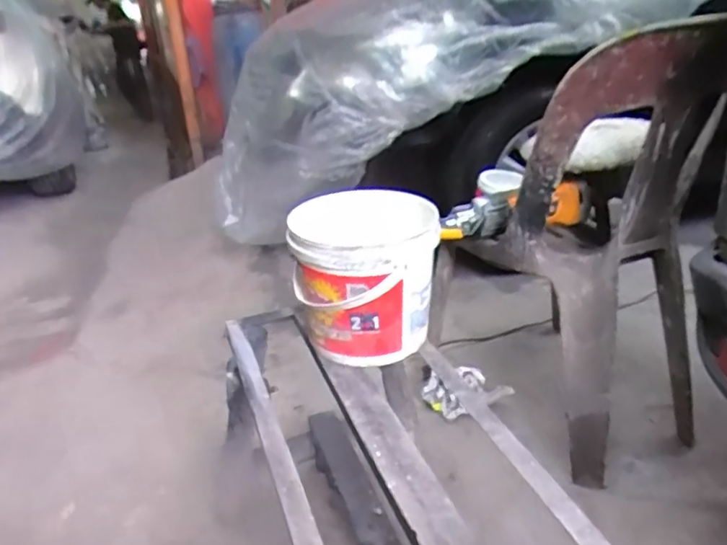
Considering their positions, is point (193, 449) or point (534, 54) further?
point (534, 54)

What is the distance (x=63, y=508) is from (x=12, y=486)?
193 mm

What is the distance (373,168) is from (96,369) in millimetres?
935

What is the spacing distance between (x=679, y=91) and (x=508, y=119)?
722mm

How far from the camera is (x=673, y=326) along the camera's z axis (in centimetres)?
102.2

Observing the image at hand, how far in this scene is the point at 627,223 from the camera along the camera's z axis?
91.0 centimetres

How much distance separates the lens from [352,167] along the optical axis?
1.539 m

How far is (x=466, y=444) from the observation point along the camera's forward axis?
112.5 cm

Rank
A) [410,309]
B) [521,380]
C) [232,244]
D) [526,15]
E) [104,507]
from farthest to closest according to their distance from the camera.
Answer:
[232,244] → [526,15] → [521,380] → [104,507] → [410,309]

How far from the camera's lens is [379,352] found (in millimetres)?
757

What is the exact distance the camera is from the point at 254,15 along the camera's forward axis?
2.487m

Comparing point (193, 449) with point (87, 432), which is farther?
point (87, 432)

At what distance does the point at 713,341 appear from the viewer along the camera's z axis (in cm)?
77.0

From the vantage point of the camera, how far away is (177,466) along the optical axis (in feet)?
3.688

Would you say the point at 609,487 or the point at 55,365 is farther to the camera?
the point at 55,365

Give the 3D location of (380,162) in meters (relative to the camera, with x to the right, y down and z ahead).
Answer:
(0.045, -0.294, 1.529)

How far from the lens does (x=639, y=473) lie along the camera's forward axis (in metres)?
0.989

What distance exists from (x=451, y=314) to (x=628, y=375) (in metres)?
0.465

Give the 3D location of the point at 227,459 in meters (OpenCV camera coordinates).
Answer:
(-0.254, 0.349, 1.067)

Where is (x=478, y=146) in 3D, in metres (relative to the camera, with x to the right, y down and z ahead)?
(0.307, -0.336, 1.525)

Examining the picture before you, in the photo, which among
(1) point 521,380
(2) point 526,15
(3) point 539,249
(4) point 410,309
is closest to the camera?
(4) point 410,309

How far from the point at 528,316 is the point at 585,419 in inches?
25.22

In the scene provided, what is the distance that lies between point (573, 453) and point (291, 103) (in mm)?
1158
